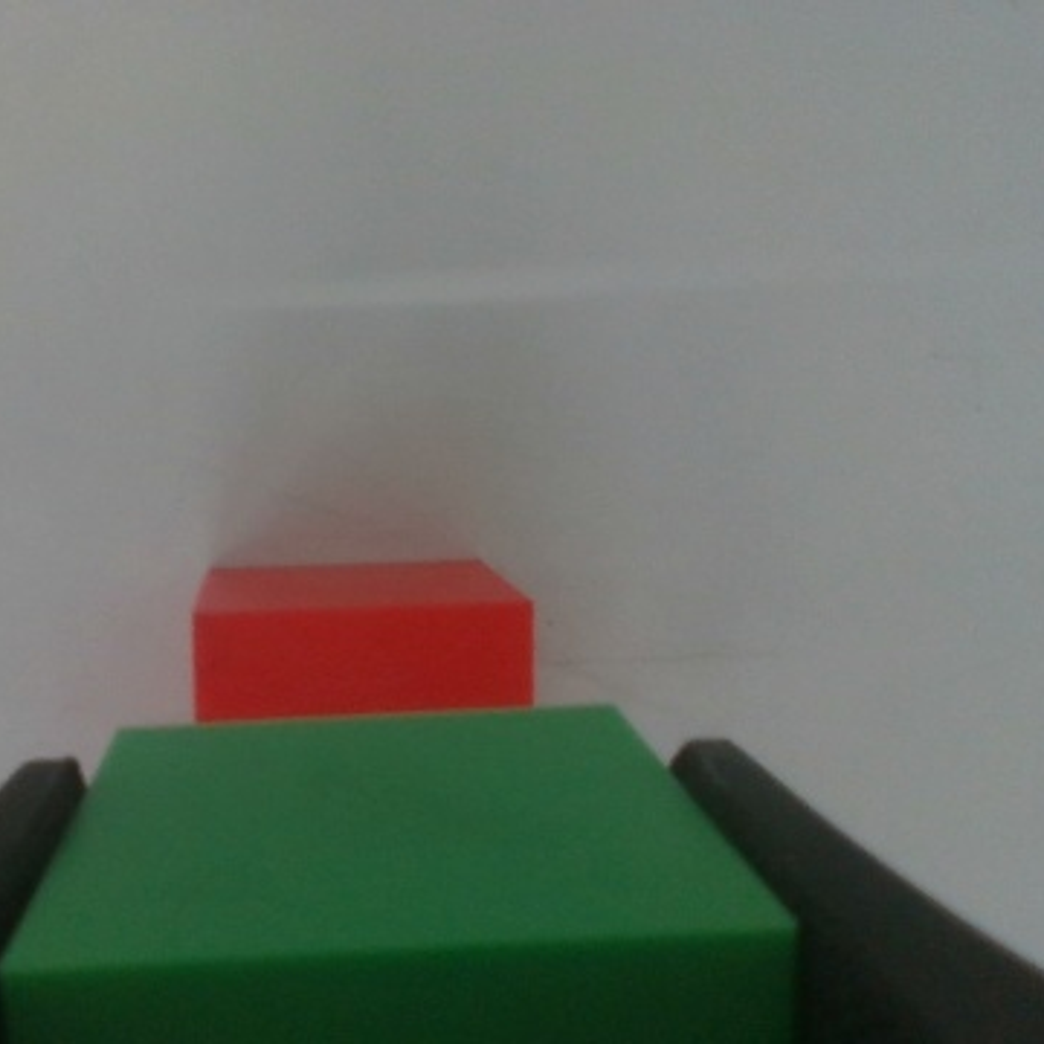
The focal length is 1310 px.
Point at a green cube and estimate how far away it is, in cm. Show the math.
Position in the image: (401, 880)
Opposite edges: (47, 875), (755, 875)
Apparent span = 755 - 47 = 708 px
True span: about 5.2 cm
Depth = focal length * true span / apparent span = 1310 * 5.2 / 708 = 9.6 cm
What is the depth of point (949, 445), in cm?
24.3
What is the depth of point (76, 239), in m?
0.23
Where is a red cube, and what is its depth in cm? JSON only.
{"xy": [395, 636], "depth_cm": 18.3}
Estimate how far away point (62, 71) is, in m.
0.23
